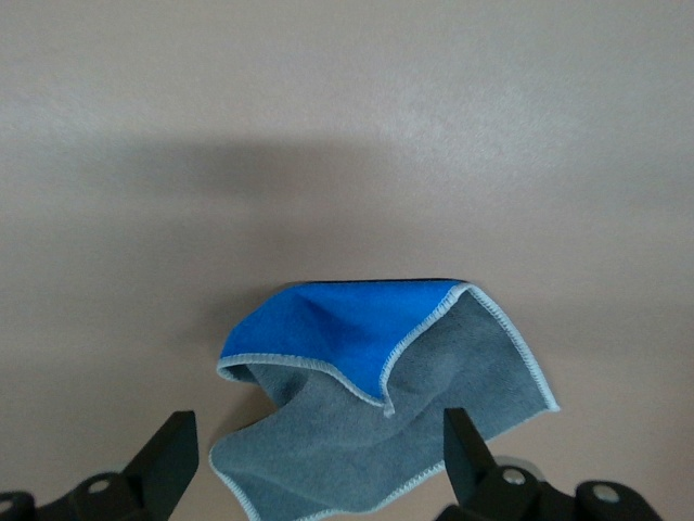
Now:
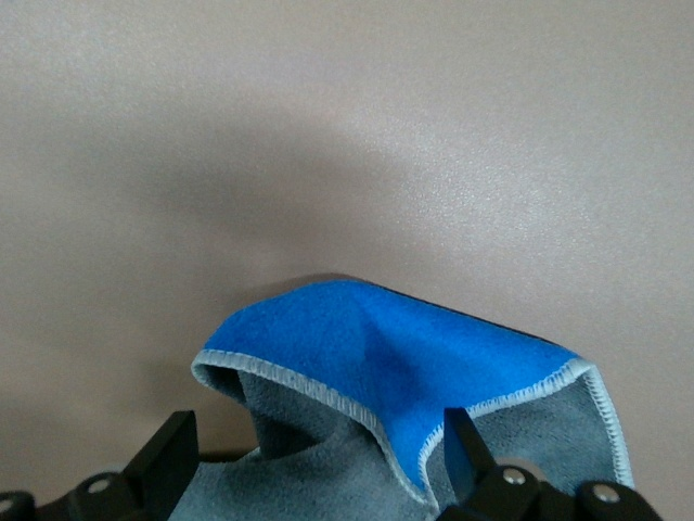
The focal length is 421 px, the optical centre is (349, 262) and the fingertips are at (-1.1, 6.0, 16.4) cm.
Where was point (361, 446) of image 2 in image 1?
[328, 384]
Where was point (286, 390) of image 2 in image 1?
[273, 365]
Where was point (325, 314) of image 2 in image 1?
[283, 313]
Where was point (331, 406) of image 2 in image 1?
[300, 366]
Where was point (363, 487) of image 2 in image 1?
[340, 408]
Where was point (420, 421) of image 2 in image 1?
[374, 358]
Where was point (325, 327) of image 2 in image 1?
[284, 321]
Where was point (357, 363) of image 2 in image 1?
[309, 336]
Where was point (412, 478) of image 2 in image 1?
[373, 394]
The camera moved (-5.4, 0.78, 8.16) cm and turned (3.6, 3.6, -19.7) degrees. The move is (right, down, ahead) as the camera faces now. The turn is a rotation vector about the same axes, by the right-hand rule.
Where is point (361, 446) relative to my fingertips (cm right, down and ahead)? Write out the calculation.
Same point in image 1: (328, 384)
Lens distortion: small
With the camera's turn undone = (328, 384) rotated by (-3.6, -3.6, 19.7) degrees = (255, 395)
Disparity in x = 255 − 361 = -106 px
Pixels from centre = 255 − 349 = -94 px
Depth = (focal length × move right − pixels from centre × move ahead) ÷ disparity = (421 × (-5.4) − (-94) × 8.16) ÷ (-106) = (-2273.4 − (-767.04)) ÷ (-106) = -1506.36 ÷ (-106) = 14.2 cm
Right of the camera = (x − centre x) × depth ÷ focal length = (361 − 349) × 14.2 ÷ 421 = 0.4 cm
Down from the camera = (y − centre y) × depth ÷ focal length = (446 − 262) × 14.2 ÷ 421 = 6.2 cm
Offset = (right, down, depth) − fingertips = (0.4, 6.2, 14.2) − (-1.1, 6.0, 16.4) = (1.5, 0.2, -2.2) cm
Between the fingers? yes
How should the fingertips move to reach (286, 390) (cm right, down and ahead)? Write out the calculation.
Same point in image 1: (273, 365)
Lens distortion: small
With the camera's turn undone = (273, 365) rotated by (-3.6, -3.6, 19.7) degrees = (208, 357)
Disparity in x = 208 − 286 = -78 px
Pixels from centre = 208 − 349 = -141 px
Depth = (focal length × move right − pixels from centre × move ahead) ÷ disparity = (421 × (-5.4) − (-141) × 8.16) ÷ (-78) = (-2273.4 − (-1150.56)) ÷ (-78) = -1122.84 ÷ (-78) = 14.4 cm
Right of the camera = (x − centre x) × depth ÷ focal length = (286 − 349) × 14.4 ÷ 421 = -2.2 cm
Down from the camera = (y − centre y) × depth ÷ focal length = (390 − 262) × 14.4 ÷ 421 = 4.4 cm
Offset = (right, down, depth) − fingertips = (-2.2, 4.4, 14.4) − (-1.1, 6.0, 16.4) = (-1.1, -1.6, -2.0) cm
Between the fingers? no
